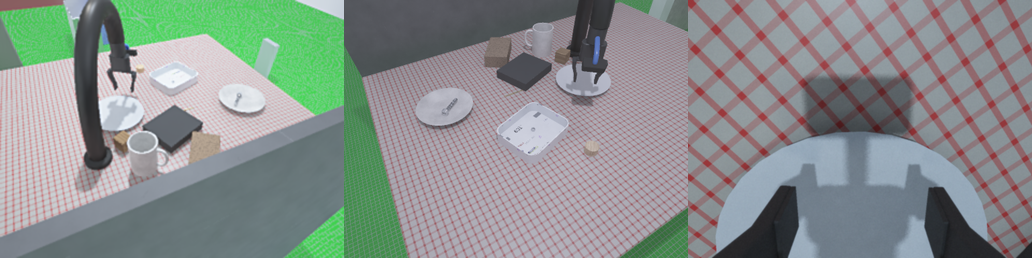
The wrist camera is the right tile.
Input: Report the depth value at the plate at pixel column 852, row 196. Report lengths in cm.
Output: 19.3 centimetres
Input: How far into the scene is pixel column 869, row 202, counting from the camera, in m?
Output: 0.195 metres
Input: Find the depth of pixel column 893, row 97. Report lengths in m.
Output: 0.171 metres
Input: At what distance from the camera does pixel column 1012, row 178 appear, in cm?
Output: 19.5 centimetres
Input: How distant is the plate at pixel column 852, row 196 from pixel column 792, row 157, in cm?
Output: 5.6 centimetres
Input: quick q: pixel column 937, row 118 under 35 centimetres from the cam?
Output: yes
